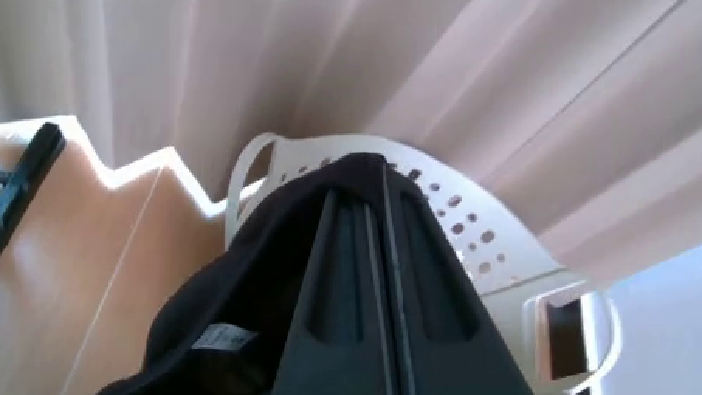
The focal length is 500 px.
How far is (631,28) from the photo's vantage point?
19.34 inches

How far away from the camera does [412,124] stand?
0.664m

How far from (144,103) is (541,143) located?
0.557 m

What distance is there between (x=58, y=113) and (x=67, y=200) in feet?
0.475

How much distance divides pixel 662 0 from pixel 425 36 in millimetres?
216

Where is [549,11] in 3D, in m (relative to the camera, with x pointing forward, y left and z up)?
(0.520, -0.201, 0.189)

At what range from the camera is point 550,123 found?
24.00 inches

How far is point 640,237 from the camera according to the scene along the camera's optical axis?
2.706 ft

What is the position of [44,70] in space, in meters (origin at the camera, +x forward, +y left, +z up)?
(0.726, 0.452, 0.187)

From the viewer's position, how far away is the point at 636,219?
0.802 metres

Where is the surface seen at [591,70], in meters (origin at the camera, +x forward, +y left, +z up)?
(0.535, -0.250, 0.133)

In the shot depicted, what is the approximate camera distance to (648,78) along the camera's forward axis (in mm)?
577

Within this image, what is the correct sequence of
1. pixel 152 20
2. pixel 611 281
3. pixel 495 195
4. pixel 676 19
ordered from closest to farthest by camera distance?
pixel 676 19 → pixel 152 20 → pixel 495 195 → pixel 611 281

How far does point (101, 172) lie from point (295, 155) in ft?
1.388

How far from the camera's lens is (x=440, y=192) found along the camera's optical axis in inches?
28.70

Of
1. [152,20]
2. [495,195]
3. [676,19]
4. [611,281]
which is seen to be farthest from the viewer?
[611,281]

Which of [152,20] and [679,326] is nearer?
[152,20]

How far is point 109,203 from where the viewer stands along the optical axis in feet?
2.686

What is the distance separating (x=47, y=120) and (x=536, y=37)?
2.480 feet

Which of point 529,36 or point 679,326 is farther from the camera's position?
point 679,326

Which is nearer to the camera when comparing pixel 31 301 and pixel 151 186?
pixel 31 301

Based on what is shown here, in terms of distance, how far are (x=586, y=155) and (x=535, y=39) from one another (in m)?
0.222

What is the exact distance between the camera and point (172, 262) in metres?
0.812
